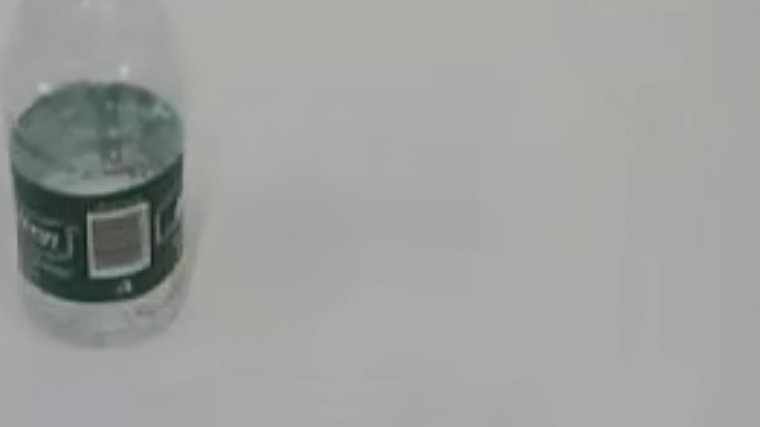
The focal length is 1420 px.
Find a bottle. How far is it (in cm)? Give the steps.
Location: (91, 65)
Opposite edges: (6, 127), (182, 115)
Span in the image = √((182 − 6)² + (127 − 115)²) = 176 px
Physical span ≈ 5.6 cm
Distance from the camera = focal length × physical span / span in the image = 1420 × 5.6 / 176 = 45.2 cm
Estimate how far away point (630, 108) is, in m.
0.653
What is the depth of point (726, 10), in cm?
72.4
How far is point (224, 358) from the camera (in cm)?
51.3
